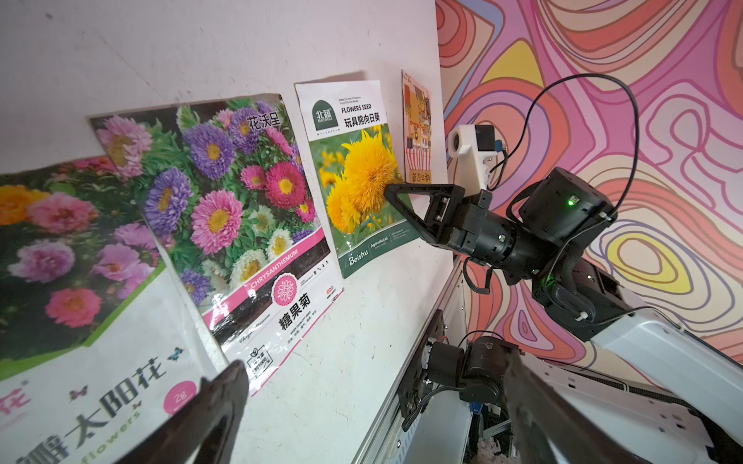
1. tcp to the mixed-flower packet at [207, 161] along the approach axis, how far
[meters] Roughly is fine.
Around 0.09m to go.
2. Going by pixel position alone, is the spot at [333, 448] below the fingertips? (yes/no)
Yes.
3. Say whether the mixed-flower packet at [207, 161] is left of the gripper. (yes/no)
Yes.
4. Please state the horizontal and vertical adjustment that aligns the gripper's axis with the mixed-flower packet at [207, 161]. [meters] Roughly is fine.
You'd move 0.10m left and 0.05m up.
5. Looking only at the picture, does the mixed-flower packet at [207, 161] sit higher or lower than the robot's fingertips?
In the picture, the mixed-flower packet at [207, 161] appears higher than the robot's fingertips.
